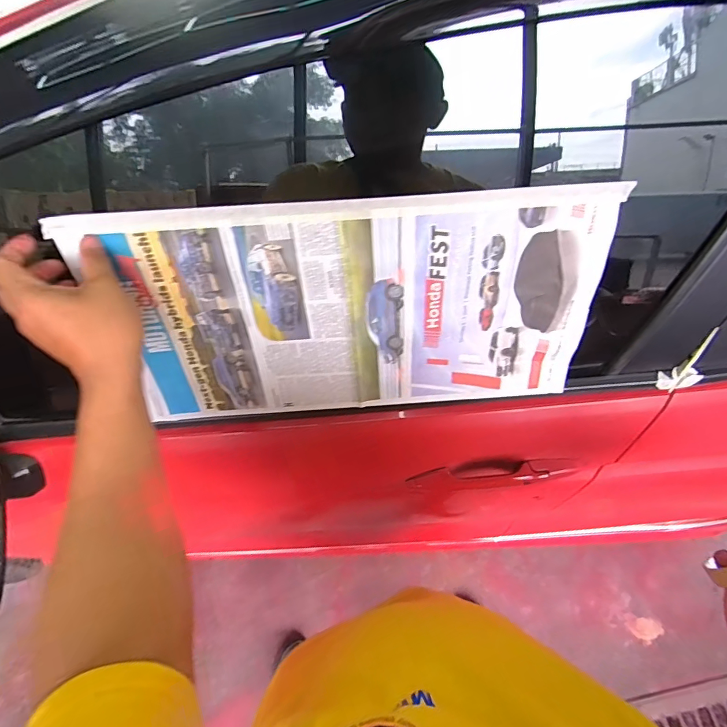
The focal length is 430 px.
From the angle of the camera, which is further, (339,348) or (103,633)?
(339,348)

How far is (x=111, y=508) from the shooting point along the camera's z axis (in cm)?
32.5

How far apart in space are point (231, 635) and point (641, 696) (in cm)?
119.2

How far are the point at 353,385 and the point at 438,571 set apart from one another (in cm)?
104.2

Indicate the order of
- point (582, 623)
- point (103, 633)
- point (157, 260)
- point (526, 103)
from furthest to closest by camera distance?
point (526, 103)
point (582, 623)
point (157, 260)
point (103, 633)

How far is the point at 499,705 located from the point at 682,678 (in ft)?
4.768

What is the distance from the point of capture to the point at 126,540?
1.068 ft

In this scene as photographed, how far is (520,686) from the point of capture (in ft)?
0.904

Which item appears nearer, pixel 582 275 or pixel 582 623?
pixel 582 275

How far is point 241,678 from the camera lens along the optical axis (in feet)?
3.604

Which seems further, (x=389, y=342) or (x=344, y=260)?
(x=389, y=342)

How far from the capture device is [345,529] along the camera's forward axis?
103.2cm

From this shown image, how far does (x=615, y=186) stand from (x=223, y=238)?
366 mm

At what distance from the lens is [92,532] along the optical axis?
313mm

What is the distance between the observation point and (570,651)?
1283mm

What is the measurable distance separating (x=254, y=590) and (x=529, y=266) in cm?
122.9

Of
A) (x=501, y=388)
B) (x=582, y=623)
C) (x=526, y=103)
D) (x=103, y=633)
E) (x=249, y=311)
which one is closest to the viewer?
(x=103, y=633)

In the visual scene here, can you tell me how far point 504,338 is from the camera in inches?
19.49

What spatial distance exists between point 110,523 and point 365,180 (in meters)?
0.711

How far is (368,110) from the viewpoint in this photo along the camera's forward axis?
0.739 m

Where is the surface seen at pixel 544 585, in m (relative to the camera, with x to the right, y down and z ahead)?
(0.557, 0.685, 1.312)

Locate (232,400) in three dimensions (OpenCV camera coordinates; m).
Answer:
(-0.162, 0.046, 0.528)

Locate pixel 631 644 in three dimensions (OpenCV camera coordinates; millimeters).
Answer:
(796, 835, 1264)
